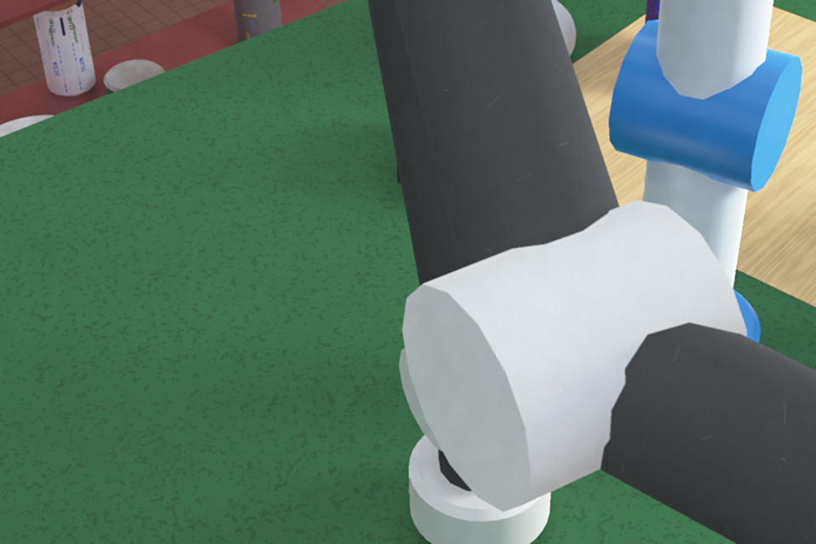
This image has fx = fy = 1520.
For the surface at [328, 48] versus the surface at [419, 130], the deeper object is the surface at [328, 48].
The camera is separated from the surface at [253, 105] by 41.0 inches.
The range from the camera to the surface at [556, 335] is 12.3 inches.
